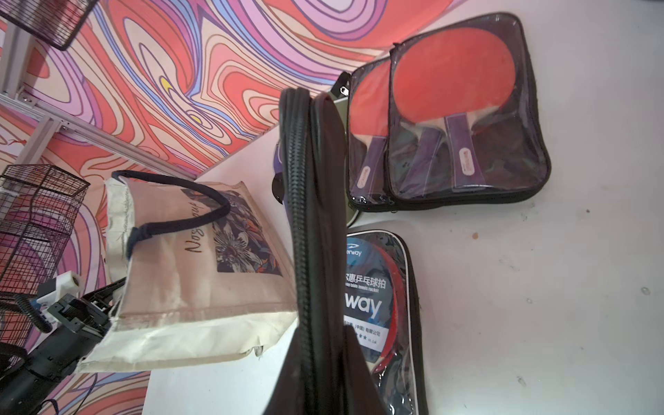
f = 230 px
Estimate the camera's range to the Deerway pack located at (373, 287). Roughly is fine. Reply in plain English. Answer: Somewhere near 31 centimetres.
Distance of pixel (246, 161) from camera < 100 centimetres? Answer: yes
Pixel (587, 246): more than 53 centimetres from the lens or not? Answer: no
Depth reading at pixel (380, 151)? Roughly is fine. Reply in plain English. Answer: I'd estimate 36 centimetres.
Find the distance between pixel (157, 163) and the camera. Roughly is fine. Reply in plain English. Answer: Roughly 80 centimetres from the viewpoint.
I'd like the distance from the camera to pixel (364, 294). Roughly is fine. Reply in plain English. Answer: Looks like 31 centimetres.
